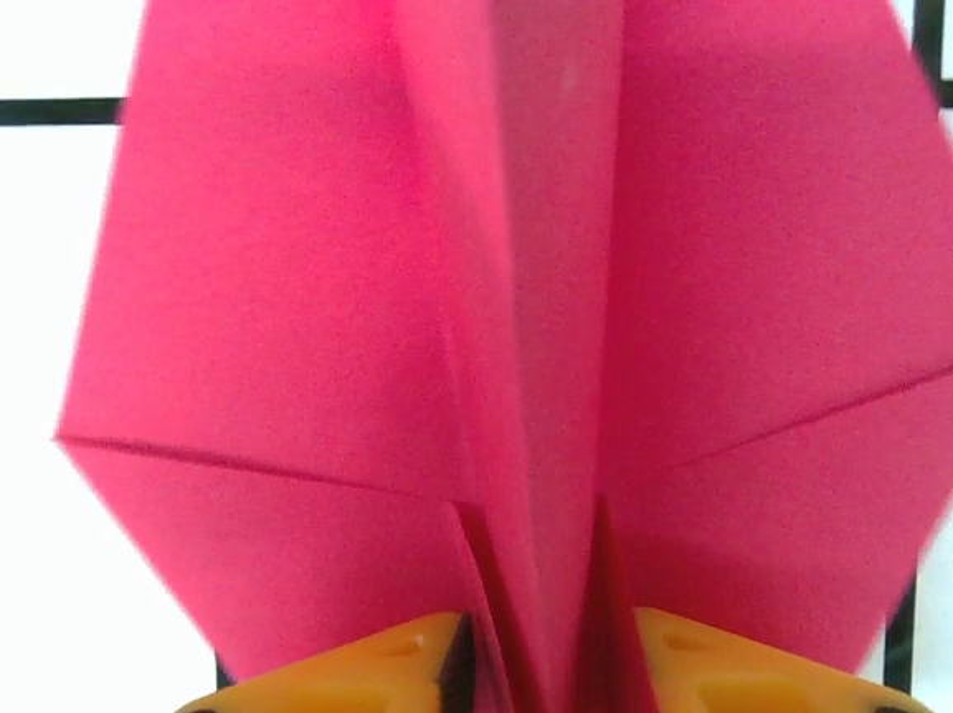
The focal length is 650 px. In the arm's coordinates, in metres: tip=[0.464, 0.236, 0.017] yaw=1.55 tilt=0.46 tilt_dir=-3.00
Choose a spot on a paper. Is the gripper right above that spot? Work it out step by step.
Paper: at (464, 273)
Spot straight below the gripper: (542, 643)
Gap right in the picture ≈ -0.007 m
Gap up in the picture ≈ 0.051 m
Picture right, in the arm's axes = (cos(yaw), sin(yaw)) = (cos(1.55), sin(1.55)) = (0.021, 1.000)
Picture up, in the arm's axes = (-sin(yaw), cos(yaw)) = (-1.000, 0.021)
Move = gap right · picture right + gap up · picture up = -0.007 · (0.021, 1.000) + 0.051 · (-1.000, 0.021) = (-0.051, -0.006) m
Target = tip + move = (0.464, 0.236) + (-0.051, -0.006) = (0.413, 0.230) m
Distance to move = √((-0.051)² + (-0.006)²) = 0.051 m
Lined up (within 0.02 m)? 0.051 ≥ 0.02, so no
